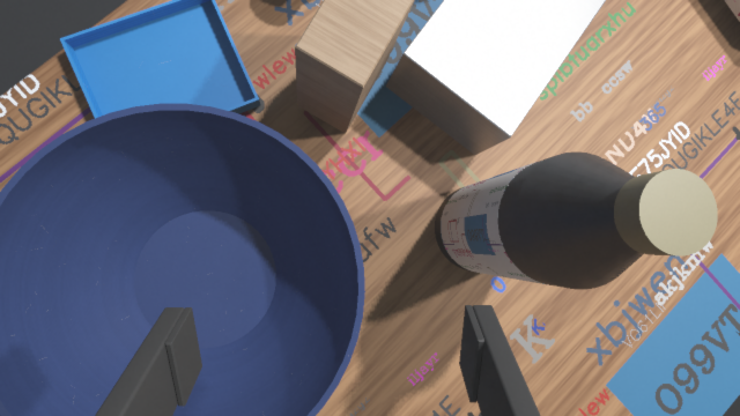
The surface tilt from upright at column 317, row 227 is 32 degrees.
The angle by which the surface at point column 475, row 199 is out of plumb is 0 degrees.
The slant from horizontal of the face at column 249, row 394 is 54 degrees.
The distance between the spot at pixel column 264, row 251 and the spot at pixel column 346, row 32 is 155 mm.
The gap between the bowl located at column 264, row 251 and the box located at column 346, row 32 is 38 mm.
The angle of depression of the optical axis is 81 degrees.
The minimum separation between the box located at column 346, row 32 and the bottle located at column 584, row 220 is 87 mm.
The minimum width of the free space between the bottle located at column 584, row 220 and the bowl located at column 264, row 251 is 65 mm.
